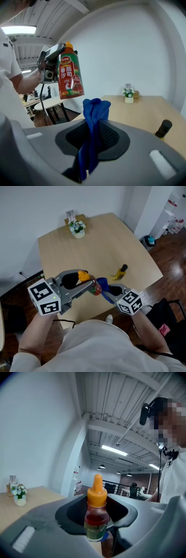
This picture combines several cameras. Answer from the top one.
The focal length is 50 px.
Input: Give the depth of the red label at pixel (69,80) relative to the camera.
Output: 9.7 cm
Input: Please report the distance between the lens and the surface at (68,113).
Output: 203.1 cm
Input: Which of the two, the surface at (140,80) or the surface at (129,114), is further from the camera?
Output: the surface at (140,80)
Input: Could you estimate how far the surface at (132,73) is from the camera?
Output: 68.3 cm
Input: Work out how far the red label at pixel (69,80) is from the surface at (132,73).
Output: 89.8 cm
